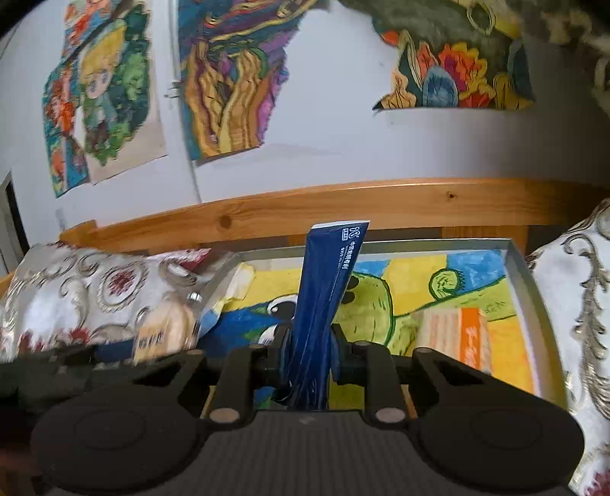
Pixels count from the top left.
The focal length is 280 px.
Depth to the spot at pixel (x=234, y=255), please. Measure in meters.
0.377
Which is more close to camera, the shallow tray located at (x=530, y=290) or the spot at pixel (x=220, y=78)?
shallow tray located at (x=530, y=290)
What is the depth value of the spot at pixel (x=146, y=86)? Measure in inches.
14.4
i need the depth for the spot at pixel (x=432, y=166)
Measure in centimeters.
33.1
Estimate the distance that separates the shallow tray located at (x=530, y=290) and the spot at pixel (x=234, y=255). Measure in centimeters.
35.2
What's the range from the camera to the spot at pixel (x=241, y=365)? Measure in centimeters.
7.9
